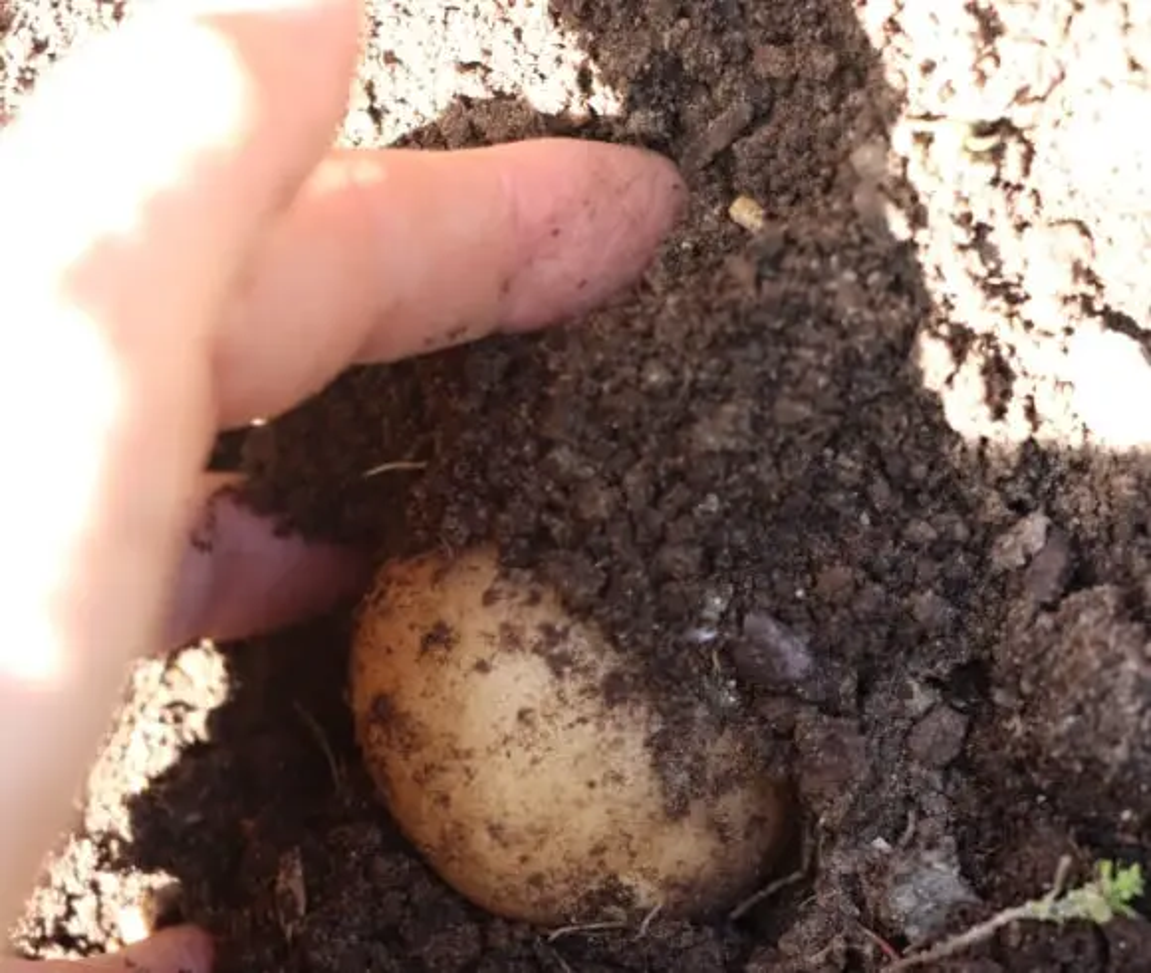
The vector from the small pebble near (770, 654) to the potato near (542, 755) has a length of 3cm.
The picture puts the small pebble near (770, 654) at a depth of 30cm.
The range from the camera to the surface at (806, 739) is 30cm.
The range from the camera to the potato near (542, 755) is 31cm.
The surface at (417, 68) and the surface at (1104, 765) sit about 13cm from each other.
